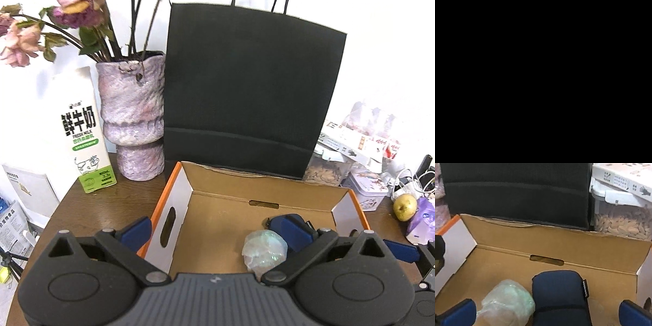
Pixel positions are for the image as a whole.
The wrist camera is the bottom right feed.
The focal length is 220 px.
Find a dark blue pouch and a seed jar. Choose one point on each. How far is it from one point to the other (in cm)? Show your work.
Dark blue pouch: pixel (562, 317), depth: about 24.5 cm
Seed jar: pixel (622, 219), depth: about 32.4 cm
Difference in the image plane: about 15.7 cm
Depth difference = 32.4 - 24.5 = 7.9 cm
Straight-line distance = sqrt(difference in the image plane^2 + depth difference^2) = sqrt(15.7^2 + 7.9^2) = 17.6 cm
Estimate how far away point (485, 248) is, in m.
0.39
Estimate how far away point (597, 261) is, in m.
0.33
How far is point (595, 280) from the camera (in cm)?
32.5
